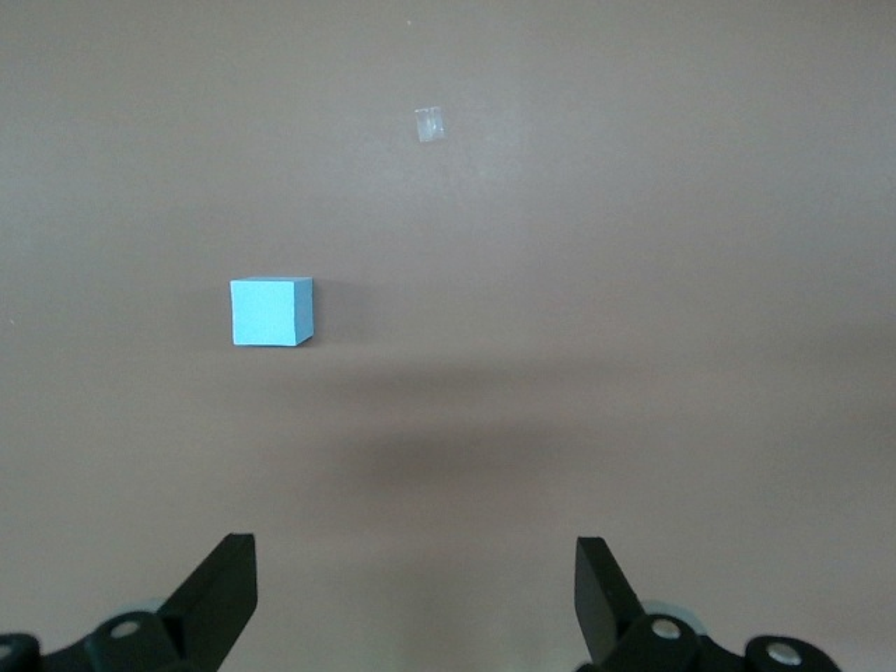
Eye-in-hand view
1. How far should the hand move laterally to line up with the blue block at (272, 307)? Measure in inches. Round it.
6 in to the left
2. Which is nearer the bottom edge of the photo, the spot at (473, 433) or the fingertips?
the fingertips
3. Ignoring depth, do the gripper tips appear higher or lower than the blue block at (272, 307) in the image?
lower
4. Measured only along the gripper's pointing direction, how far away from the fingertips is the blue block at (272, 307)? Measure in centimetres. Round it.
34 cm
